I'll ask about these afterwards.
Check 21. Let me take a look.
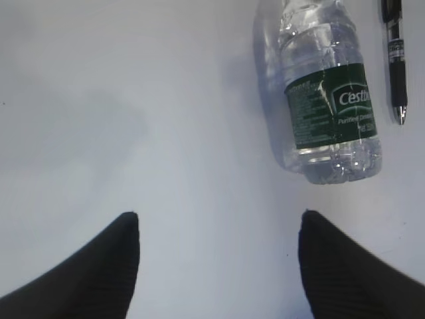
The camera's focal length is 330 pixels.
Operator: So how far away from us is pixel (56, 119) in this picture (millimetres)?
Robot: 289
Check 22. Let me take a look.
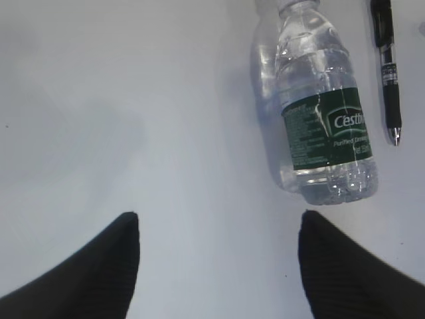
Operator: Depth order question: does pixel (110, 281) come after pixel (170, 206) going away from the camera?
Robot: no
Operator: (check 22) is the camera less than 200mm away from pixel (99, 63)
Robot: no
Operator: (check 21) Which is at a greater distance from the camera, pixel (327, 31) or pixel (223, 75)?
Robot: pixel (223, 75)
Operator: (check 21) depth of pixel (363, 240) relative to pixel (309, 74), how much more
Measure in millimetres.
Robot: 54
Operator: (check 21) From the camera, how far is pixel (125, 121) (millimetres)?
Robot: 289
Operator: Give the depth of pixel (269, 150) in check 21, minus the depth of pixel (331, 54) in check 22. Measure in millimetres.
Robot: 46
